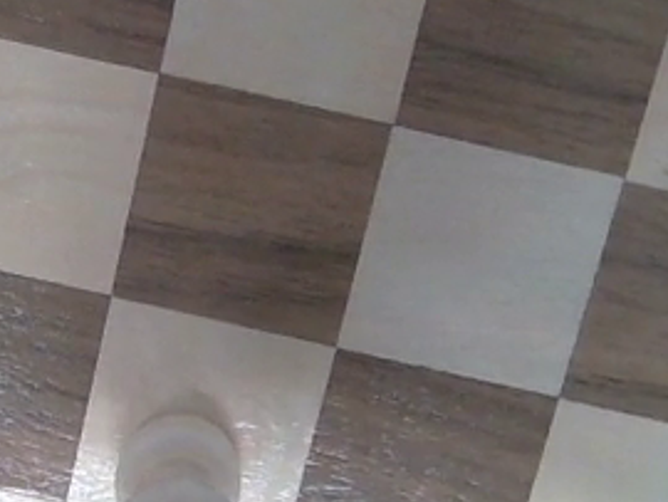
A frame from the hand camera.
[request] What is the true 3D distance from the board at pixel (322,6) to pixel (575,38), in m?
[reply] 0.032
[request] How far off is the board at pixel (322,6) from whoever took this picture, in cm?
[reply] 12.4
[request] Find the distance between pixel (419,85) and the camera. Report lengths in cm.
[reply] 12.7
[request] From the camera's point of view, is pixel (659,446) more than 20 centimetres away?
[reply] No
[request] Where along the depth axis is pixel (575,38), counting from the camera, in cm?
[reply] 12.9
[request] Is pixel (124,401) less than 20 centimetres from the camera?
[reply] Yes
